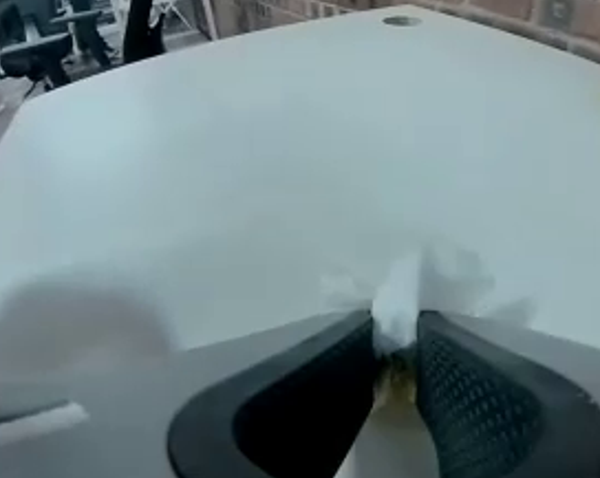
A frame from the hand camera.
depth of the spot at column 459, row 276: 0.13 m.
table position in the image: column 345, row 124
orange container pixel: Not in frame.
